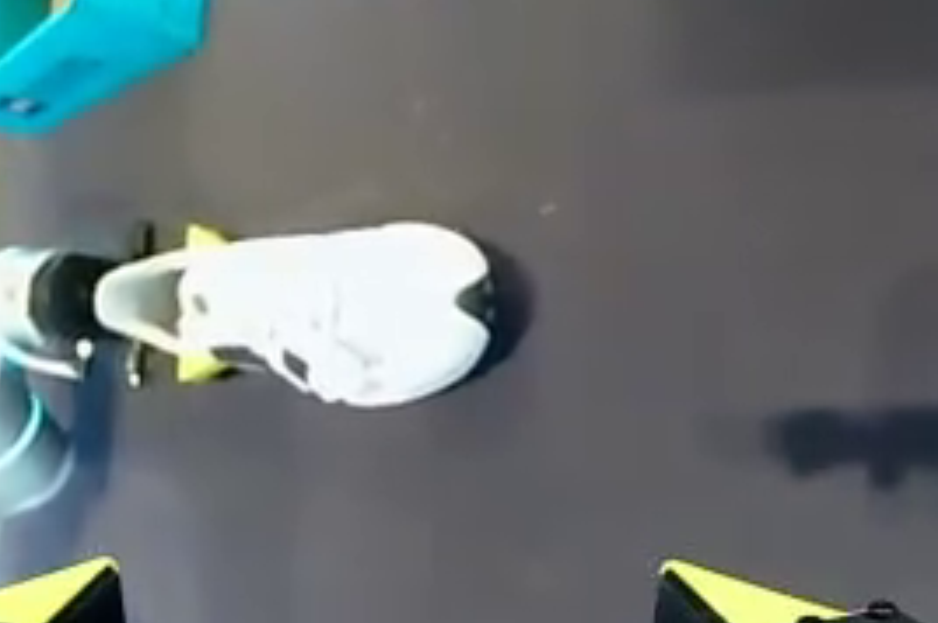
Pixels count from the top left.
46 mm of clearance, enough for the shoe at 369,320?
no
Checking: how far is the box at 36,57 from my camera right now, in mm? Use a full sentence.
The z-distance from the camera to the box at 36,57 is 617 mm.
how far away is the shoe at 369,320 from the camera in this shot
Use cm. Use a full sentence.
The shoe at 369,320 lies at roughly 40.3 cm from the camera.
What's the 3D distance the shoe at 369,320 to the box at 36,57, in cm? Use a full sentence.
The 3D distance between the shoe at 369,320 and the box at 36,57 comes to 46.1 cm.
